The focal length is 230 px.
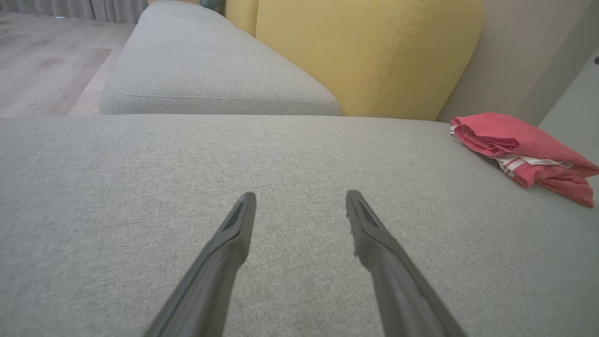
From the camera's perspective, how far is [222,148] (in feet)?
0.78

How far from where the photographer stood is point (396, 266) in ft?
0.22

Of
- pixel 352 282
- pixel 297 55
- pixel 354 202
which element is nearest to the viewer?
pixel 354 202

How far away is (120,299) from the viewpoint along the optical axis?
0.373 ft

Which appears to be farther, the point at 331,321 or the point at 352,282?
the point at 352,282

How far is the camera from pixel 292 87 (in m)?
0.57

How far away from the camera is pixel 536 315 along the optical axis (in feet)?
0.53

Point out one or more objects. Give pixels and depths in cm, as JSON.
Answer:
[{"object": "garment", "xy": [520, 150], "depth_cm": 31.1}, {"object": "yellow back cushion", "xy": [370, 51], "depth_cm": 58.2}]

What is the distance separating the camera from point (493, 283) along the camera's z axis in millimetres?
173

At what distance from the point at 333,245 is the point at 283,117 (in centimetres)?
24.7

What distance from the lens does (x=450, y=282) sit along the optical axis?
0.539 feet

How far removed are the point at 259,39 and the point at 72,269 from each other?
1441 mm

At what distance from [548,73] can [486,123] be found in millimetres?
358

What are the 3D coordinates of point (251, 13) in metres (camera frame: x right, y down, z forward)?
(-0.294, -1.013, 1.378)

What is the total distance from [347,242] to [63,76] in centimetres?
175.4

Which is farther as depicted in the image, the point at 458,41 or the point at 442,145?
the point at 458,41

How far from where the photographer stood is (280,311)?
12.6cm

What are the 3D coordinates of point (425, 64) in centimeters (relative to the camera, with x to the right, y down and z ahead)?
(31.7, -28.7, 56.7)
